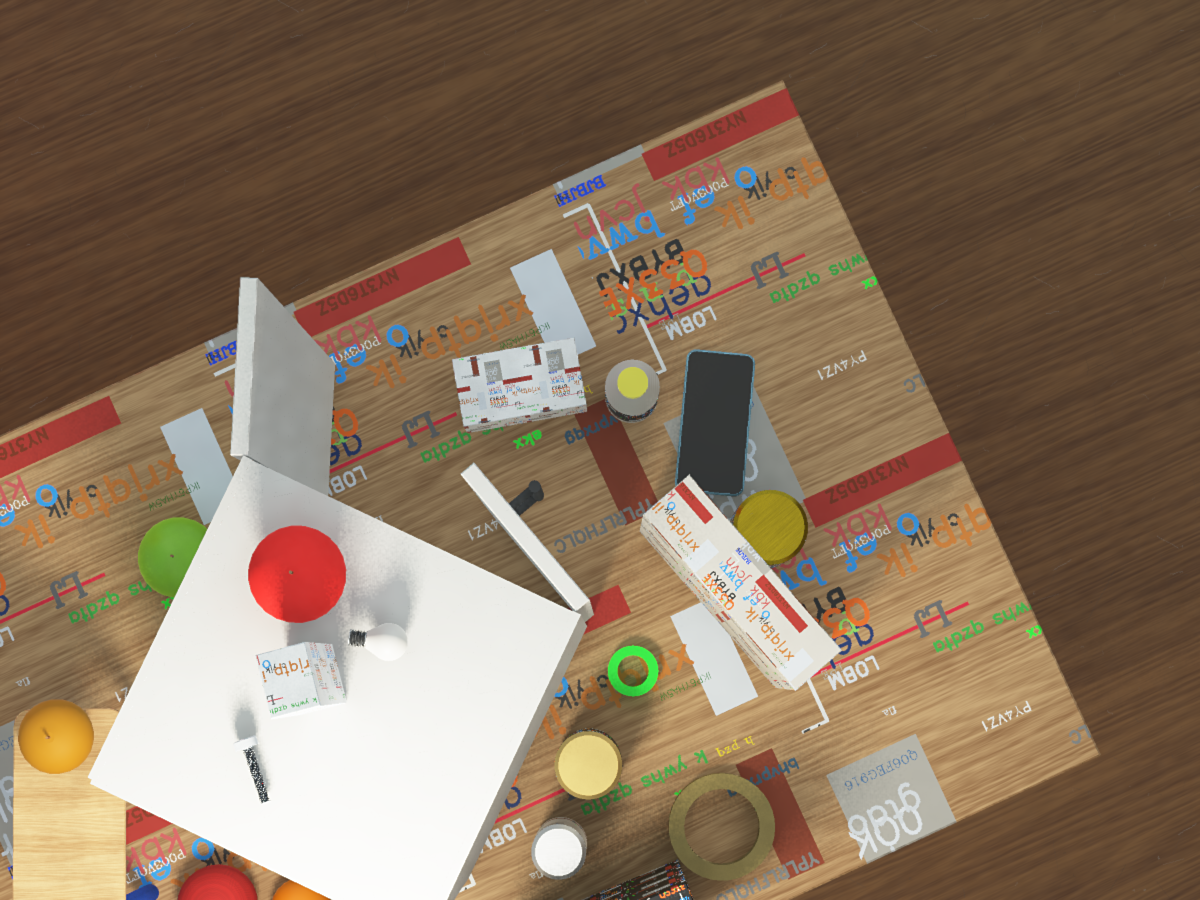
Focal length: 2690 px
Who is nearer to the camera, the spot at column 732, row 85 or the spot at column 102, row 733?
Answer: The spot at column 102, row 733
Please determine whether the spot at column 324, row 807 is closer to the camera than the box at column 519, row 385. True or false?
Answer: True
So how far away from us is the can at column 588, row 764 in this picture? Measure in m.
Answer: 2.61 metres
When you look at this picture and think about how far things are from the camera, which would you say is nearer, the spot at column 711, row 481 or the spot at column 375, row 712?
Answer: The spot at column 375, row 712
